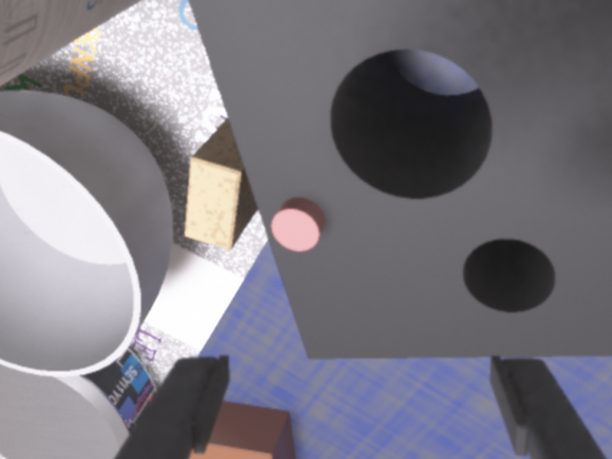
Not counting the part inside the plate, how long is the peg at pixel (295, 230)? ~0.6 cm
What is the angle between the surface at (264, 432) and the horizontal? ~90°
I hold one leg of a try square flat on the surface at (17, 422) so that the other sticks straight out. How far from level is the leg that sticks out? ~90°
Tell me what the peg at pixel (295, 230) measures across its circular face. ~1.3 cm
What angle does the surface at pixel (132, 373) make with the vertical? ~0°
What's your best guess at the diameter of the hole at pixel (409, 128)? ~3.9 cm
